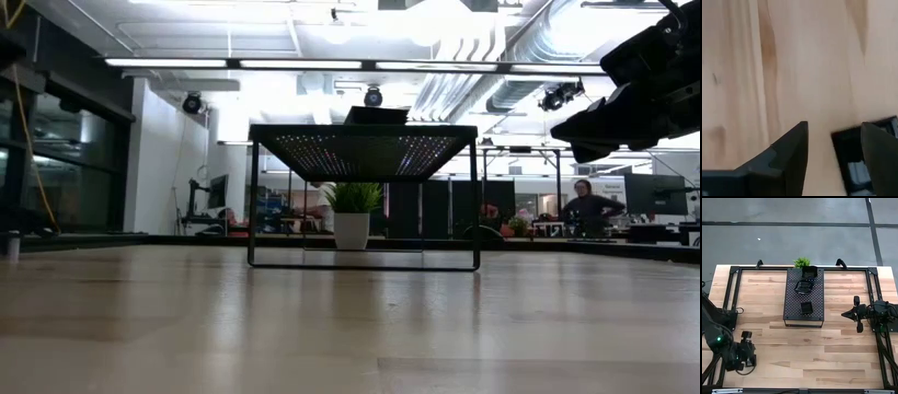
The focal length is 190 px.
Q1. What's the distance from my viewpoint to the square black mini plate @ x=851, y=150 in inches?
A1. 7.2

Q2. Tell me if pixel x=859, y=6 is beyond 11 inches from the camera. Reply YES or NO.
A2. NO

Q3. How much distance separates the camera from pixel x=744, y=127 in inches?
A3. 8.2

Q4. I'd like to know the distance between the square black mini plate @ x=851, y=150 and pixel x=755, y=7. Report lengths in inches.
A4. 7.5

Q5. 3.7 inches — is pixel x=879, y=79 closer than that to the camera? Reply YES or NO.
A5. NO

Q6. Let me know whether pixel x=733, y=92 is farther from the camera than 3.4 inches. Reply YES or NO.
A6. YES

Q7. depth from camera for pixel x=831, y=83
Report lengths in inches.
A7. 8.1

